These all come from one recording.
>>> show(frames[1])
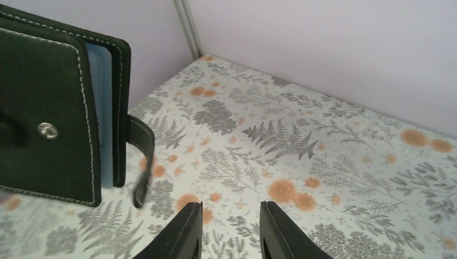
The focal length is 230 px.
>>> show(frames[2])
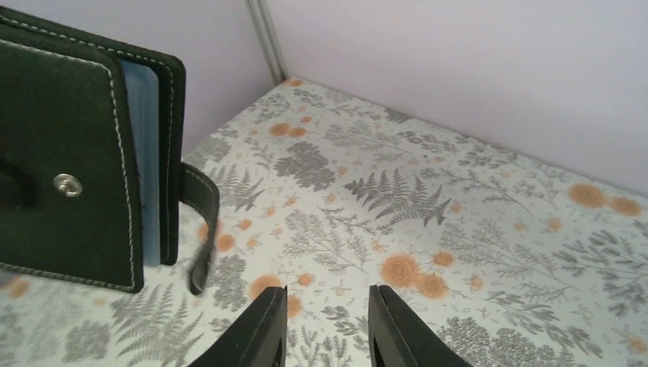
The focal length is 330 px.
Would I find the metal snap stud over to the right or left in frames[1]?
left
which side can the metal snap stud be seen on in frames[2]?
left
